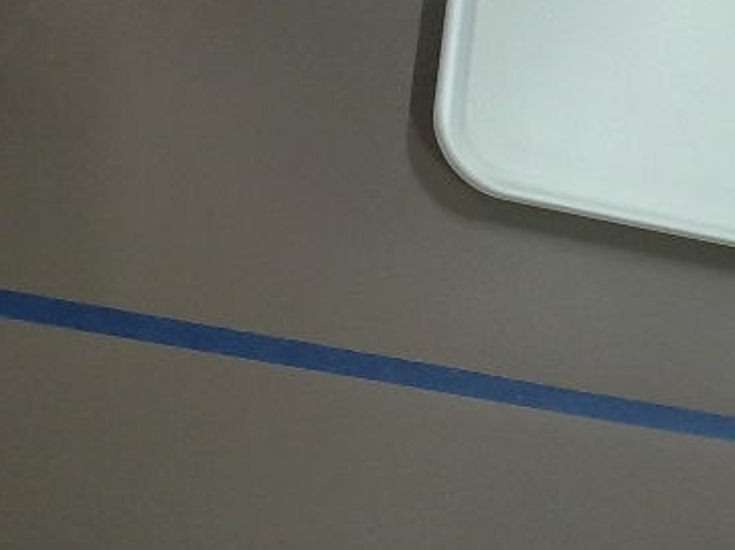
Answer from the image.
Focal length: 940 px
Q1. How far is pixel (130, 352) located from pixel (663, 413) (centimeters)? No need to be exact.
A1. 21 centimeters

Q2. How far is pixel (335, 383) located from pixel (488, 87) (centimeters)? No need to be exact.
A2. 14 centimeters

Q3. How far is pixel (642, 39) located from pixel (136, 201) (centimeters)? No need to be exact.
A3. 23 centimeters

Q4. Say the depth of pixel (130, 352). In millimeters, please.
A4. 339 millimeters

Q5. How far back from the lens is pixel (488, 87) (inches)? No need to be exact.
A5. 16 inches

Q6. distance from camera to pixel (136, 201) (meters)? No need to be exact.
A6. 0.35 meters

